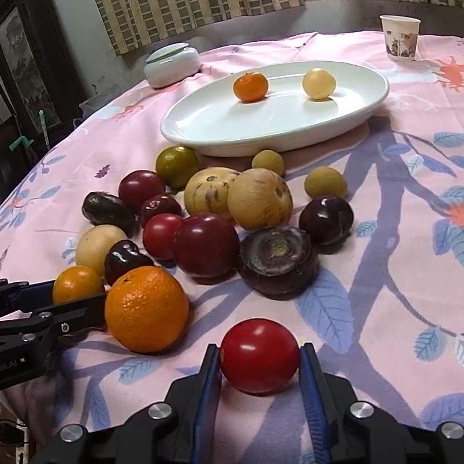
Q1. If the gripper traveled in a straight line from the camera to each object, which trip would be longer, the yellow-orange fruit near (77, 283) or the red tomato near (260, 362)?
[A] the red tomato
[B] the yellow-orange fruit
A1. [B]

Q2. Suppose the frame gets spun around a half turn. Would the yellow-orange fruit near (77, 283) then be to the right or left of the red tomato near (260, 362)?
[A] left
[B] right
A2. [B]

Q3. When the red tomato near (260, 362) is spotted before the yellow-orange fruit near (77, 283) during a straight side-to-side glance across the photo, toward which side, right or left, is the glance moving?
[A] left
[B] right
A3. [A]

Q4. Taking image rows numbered from the bottom, is the row of the yellow-orange fruit near (77, 283) minus the row of the red tomato near (260, 362) positive or negative?
[A] negative
[B] positive
A4. [B]

Q5. If the picture loses rows of pixels from its top, does the red tomato near (260, 362) outlast the yellow-orange fruit near (77, 283)?
[A] yes
[B] no
A5. [A]

Q6. Suppose a radar at the camera lens pinged once. Would the echo off the red tomato near (260, 362) arrive after the echo off the yellow-orange fruit near (77, 283)?
[A] yes
[B] no
A6. [B]

